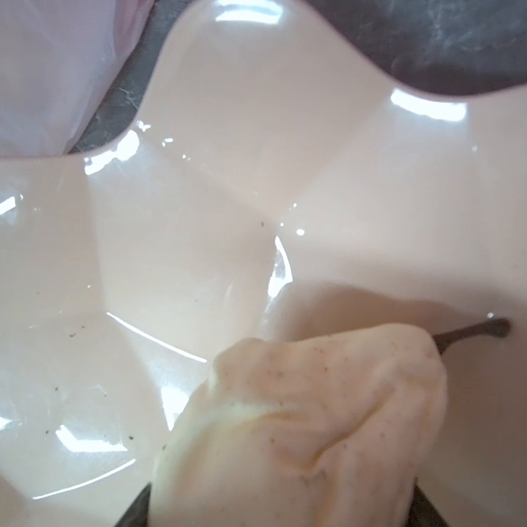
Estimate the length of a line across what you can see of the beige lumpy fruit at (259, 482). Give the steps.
Real size ≈ 5.2 cm
Opposite edges: (153, 482), (414, 482)
Apparent size = 414 − 153 = 261 px
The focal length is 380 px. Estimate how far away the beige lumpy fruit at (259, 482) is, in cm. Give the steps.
Depth = focal length × real size ÷ apparent size = 380 × 5.2 ÷ 261 = 7.6 cm
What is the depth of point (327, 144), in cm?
10.7
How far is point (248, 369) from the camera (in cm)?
8.3
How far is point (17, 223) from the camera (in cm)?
12.3
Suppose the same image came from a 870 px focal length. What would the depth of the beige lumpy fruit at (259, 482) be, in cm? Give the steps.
Depth = focal length × real size ÷ apparent size = 870 × 5.2 ÷ 261 = 17.3 cm
